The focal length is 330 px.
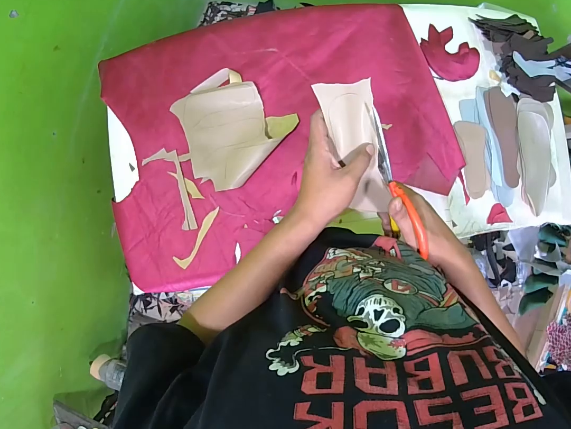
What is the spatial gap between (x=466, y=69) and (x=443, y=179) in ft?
0.945

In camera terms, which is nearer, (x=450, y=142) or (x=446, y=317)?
(x=446, y=317)

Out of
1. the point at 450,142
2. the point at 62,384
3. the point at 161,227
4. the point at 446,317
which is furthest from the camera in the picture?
the point at 62,384

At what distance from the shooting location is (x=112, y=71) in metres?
0.693

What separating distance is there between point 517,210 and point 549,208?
0.369 feet

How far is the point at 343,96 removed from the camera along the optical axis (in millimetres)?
379

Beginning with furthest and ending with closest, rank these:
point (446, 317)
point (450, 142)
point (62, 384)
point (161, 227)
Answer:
point (62, 384) > point (161, 227) > point (450, 142) > point (446, 317)

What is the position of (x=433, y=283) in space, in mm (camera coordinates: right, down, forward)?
(153, 70, 307)

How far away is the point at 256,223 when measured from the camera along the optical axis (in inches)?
27.79

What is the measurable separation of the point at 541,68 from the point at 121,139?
3.453ft

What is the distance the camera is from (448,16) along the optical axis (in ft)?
2.110

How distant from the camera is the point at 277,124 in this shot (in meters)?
0.674

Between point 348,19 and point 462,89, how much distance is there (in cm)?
31.7

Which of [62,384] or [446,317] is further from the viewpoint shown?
[62,384]

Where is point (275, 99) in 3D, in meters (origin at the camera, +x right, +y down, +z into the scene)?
(-0.025, -0.252, 0.682)

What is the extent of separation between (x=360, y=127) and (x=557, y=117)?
26.88 inches

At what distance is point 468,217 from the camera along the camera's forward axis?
0.670 metres

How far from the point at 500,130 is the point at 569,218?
332 millimetres

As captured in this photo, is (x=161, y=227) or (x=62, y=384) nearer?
(x=161, y=227)

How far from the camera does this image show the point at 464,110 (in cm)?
65.6

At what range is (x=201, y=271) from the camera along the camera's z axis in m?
0.718

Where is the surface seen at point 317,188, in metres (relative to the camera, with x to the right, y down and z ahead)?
(0.037, -0.030, 0.378)

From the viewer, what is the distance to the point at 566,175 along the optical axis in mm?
627
